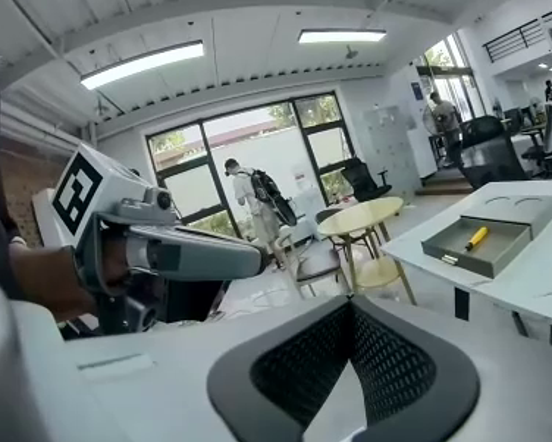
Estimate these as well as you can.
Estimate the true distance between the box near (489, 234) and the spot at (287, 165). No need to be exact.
Best guess: 369 cm.
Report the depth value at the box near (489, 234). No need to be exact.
Its depth is about 41 cm.
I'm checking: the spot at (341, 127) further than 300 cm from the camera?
yes
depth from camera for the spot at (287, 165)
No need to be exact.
About 394 cm from the camera.
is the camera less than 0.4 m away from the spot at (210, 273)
yes
